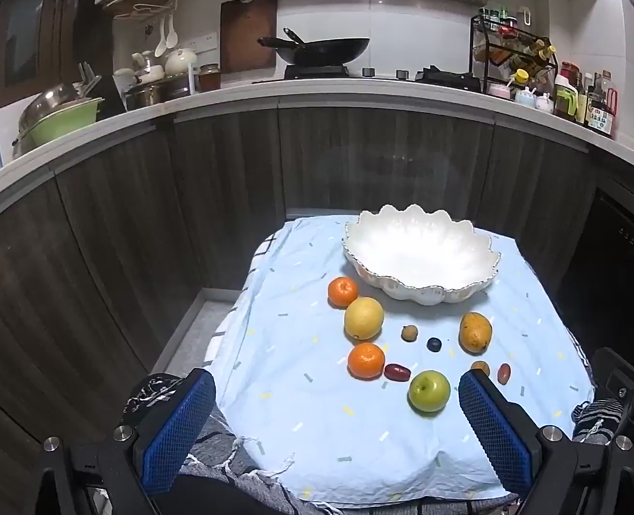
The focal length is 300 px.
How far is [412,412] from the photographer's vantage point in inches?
11.60

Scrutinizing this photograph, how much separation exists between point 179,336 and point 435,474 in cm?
98.1

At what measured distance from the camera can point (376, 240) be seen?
59.0cm

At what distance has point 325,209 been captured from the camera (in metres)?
0.889

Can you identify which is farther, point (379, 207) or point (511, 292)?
point (379, 207)

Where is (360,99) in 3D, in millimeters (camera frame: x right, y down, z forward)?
(107, -417, 694)

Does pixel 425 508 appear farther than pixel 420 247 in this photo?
No

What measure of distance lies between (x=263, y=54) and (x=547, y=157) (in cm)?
117.5

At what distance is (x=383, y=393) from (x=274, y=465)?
155mm

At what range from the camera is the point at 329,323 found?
0.428m

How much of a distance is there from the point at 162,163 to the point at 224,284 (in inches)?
20.49

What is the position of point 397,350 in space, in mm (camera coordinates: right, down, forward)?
(109, 126, 379)

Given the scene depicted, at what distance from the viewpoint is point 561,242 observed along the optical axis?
774 millimetres

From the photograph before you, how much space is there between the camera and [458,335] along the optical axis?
38.9 centimetres

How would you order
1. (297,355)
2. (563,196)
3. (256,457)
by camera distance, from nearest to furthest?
(256,457)
(297,355)
(563,196)

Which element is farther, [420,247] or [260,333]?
[420,247]

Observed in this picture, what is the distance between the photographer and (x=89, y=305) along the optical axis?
563 millimetres

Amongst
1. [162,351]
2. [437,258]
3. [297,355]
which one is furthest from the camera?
[162,351]

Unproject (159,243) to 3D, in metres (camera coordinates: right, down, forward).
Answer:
(-0.504, -0.054, 0.857)

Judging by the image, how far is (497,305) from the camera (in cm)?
44.0

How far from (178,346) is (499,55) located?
1.701 m

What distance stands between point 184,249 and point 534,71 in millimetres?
1503

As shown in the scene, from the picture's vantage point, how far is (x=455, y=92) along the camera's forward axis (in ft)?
2.010
